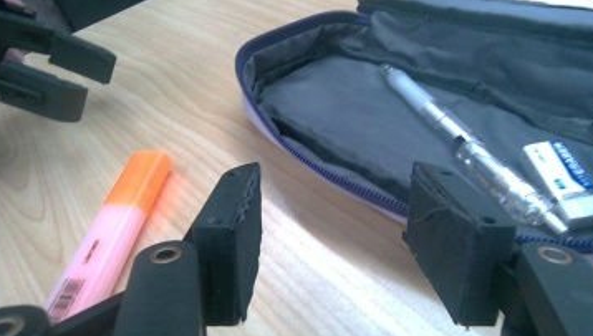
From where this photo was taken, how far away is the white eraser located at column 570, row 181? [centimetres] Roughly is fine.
15cm.
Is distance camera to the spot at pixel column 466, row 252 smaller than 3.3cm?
No.
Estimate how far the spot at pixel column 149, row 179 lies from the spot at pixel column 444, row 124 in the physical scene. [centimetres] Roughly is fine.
17cm.
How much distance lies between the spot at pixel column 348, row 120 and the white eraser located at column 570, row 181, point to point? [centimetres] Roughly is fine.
11cm.
